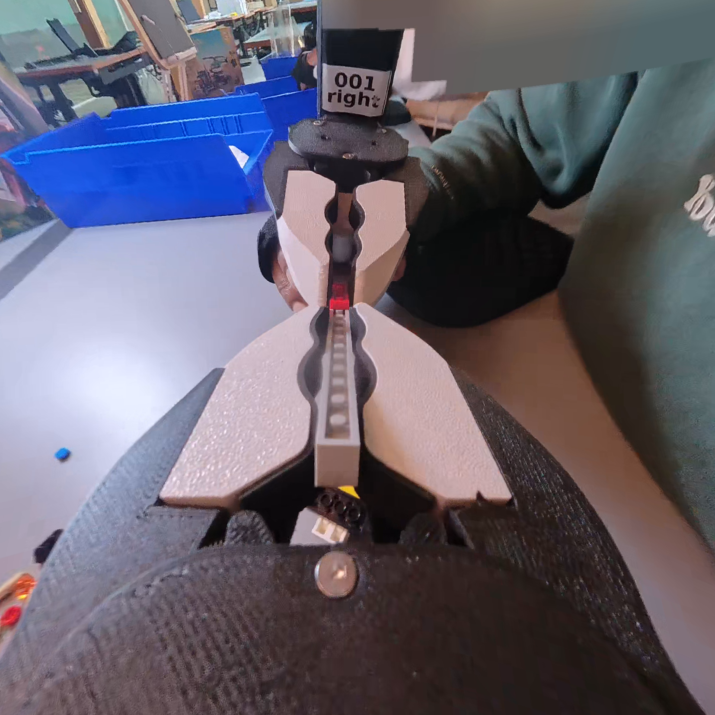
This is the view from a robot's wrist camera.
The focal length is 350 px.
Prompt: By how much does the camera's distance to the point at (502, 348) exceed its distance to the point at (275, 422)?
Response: approx. 195 mm

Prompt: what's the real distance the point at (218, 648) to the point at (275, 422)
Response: approx. 41 mm

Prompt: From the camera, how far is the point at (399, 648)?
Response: approx. 46 mm

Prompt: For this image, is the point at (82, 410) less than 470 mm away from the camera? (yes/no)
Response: yes

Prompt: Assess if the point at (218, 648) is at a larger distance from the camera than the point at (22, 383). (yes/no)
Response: no

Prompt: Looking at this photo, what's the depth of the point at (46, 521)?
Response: approx. 202 mm

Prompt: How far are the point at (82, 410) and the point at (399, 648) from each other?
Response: approx. 297 mm

